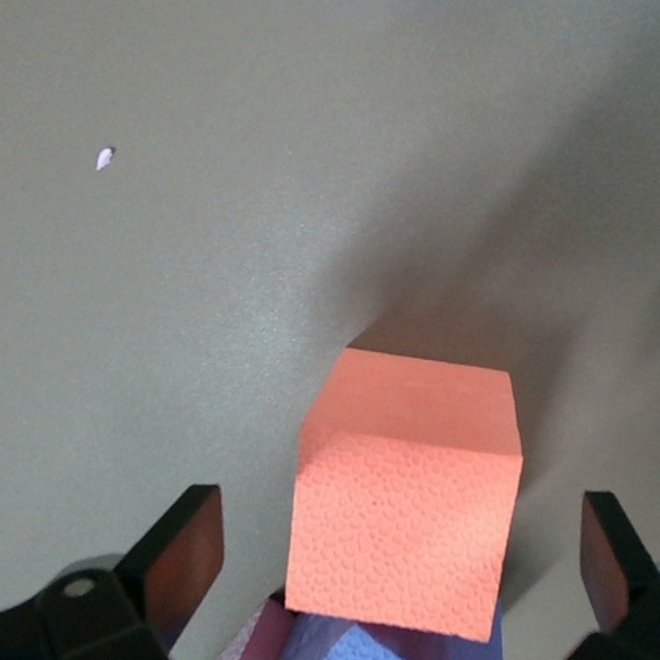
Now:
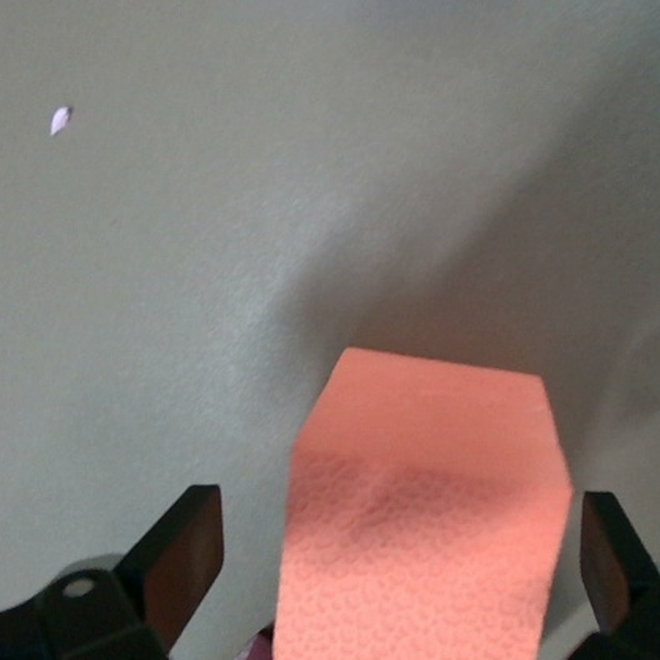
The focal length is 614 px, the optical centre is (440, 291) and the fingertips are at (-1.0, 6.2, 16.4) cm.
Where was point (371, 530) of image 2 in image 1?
[364, 491]
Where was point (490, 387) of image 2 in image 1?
[464, 380]
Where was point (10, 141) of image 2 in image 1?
[60, 175]
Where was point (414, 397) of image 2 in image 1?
[400, 388]
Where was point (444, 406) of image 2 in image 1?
[425, 394]
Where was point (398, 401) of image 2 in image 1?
[387, 391]
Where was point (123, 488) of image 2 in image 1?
[153, 470]
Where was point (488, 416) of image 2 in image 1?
[461, 402]
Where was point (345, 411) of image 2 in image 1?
[343, 398]
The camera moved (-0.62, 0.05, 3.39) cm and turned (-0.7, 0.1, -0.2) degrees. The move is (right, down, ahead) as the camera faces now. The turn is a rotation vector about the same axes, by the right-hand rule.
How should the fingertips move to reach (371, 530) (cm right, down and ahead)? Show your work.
In image 1: (364, 491)
Lens distortion: small
With the camera's turn undone = (364, 491) rotated by (0.7, -0.1, 0.2) degrees = (363, 483)
Parallax in y = 483 - 530 = -47 px
Pixels from centre = 483 - 291 = 192 px
Depth = (focal length · move down - pixels from centre · move ahead) / parallax = (614 · 0.05 - 192 · 3.39) / (-47) = (30.7 - 650.88) / (-47) = -620.18 / (-47) = 13.2 cm
Right of the camera = (x - centre x) · depth / focal length = (371 - 440) · 13.2 / 614 = -1.5 cm
Down from the camera = (y - centre y) · depth / focal length = (530 - 291) · 13.2 / 614 = 5.1 cm
From the fingertips = (right, down, depth) - fingertips = (-1.5, 5.1, 13.2) - (-1.0, 6.2, 16.4) = (-0.5, -1.1, -3.2) cm
Between the fingers? maybe
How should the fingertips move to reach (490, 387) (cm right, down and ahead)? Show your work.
In image 1: (464, 380)
Lens distortion: small
With the camera's turn undone = (464, 380) rotated by (0.7, -0.1, 0.2) degrees = (463, 372)
Parallax in x = 463 - 490 = -27 px
Pixels from centre = 463 - 440 = 23 px
Depth = (focal length · move right - pixels from centre · move ahead) / parallax = (614 · (-0.62) - 23 · 3.39) / (-27) = (-380.68 - 77.97) / (-27) = -458.65 / (-27) = 17.0 cm
Right of the camera = (x - centre x) · depth / focal length = (490 - 440) · 17.0 / 614 = 1.4 cm
Down from the camera = (y - centre y) · depth / focal length = (387 - 291) · 17.0 / 614 = 2.7 cm
From the fingertips = (right, down, depth) - fingertips = (1.4, 2.7, 17.0) - (-1.0, 6.2, 16.4) = (2.4, -3.5, 0.6) cm
Between the fingers? no
